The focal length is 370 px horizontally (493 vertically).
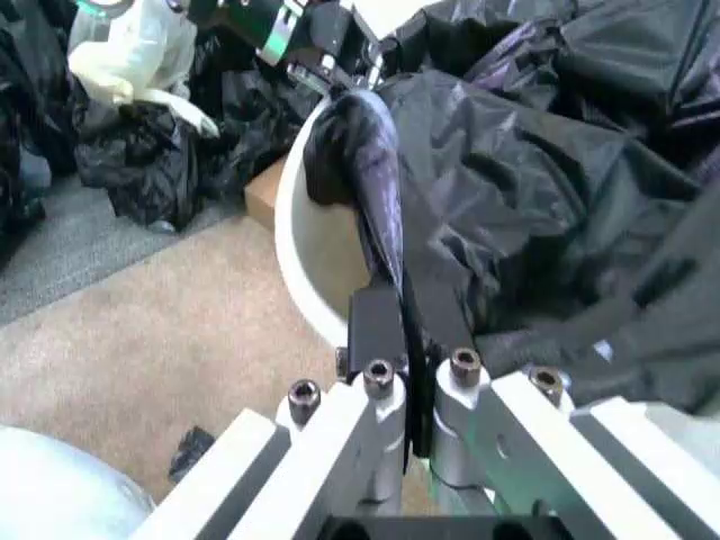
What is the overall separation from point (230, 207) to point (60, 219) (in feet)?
1.186

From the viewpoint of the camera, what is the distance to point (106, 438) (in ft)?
1.755

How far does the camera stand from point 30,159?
77.1cm

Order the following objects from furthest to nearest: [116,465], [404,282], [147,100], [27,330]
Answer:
[147,100] > [27,330] > [116,465] > [404,282]

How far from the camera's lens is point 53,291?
0.684 metres

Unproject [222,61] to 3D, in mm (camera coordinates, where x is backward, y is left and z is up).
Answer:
(-913, 332, 394)

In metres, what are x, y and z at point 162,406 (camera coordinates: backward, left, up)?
(-0.570, 0.301, -0.159)

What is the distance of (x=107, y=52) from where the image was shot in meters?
0.722

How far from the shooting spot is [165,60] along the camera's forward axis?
827mm

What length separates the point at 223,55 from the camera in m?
0.915

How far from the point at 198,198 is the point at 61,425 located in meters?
0.407

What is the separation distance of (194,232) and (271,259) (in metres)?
0.185

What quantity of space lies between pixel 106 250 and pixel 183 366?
0.307 metres

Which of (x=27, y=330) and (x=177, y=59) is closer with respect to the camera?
(x=27, y=330)

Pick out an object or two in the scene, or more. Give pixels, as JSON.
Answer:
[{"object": "bag", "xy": [540, 190]}]

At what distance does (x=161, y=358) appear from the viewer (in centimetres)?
61.8

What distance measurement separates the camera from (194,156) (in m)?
0.805

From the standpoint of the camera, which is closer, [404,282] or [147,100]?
[404,282]
